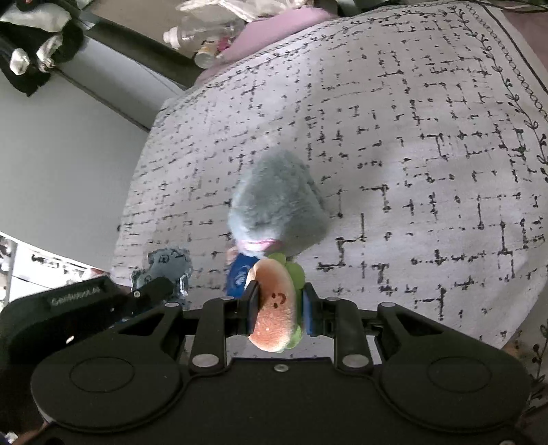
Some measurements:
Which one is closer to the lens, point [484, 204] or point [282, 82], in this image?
Point [484, 204], by the look of it.
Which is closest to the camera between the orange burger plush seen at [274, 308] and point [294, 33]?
That would be the orange burger plush seen at [274, 308].
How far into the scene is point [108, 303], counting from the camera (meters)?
It's roughly 0.117 metres from the lens.
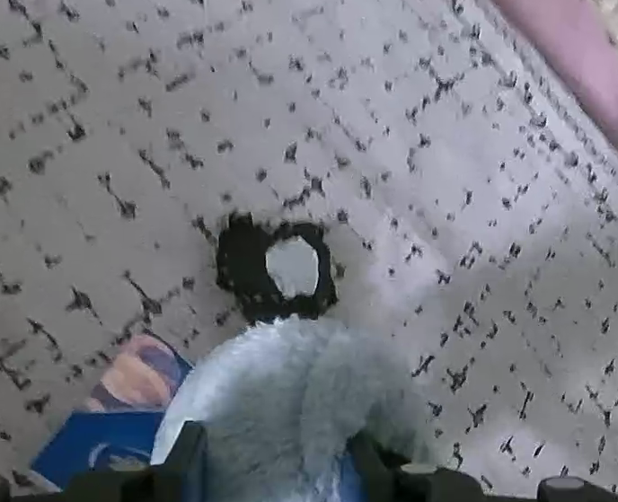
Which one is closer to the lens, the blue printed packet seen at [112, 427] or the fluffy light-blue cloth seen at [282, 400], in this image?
The fluffy light-blue cloth, by the look of it.
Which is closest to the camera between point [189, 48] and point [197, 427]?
That would be point [197, 427].
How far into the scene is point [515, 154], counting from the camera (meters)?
It's roughly 0.419 metres from the lens.
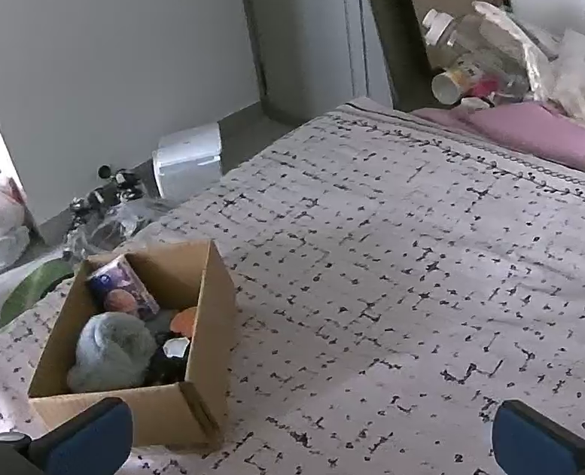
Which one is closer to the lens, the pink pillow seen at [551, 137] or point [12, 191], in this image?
The pink pillow seen at [551, 137], by the look of it.
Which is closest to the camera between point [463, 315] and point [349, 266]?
That would be point [463, 315].
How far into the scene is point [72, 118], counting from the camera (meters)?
It's roughly 1.554 metres from the lens.
